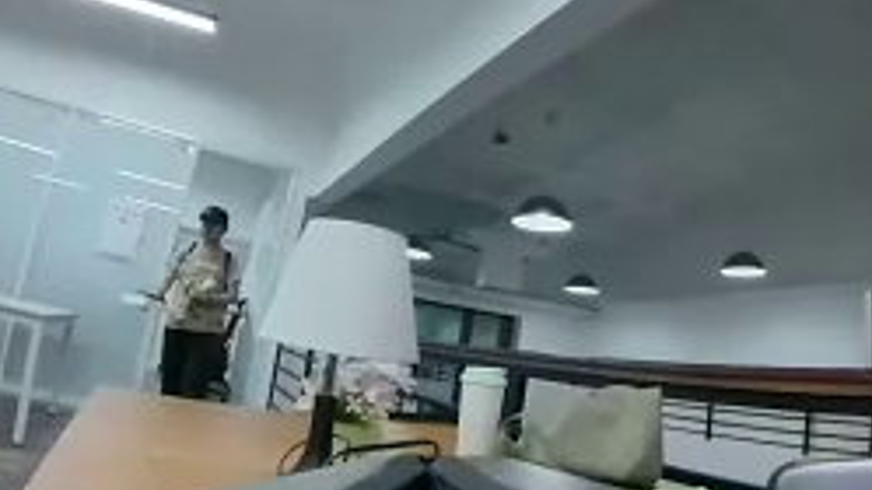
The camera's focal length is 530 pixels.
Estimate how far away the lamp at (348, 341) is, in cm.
65.0
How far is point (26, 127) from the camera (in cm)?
368.9
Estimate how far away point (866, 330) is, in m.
5.340
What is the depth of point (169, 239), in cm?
416.1
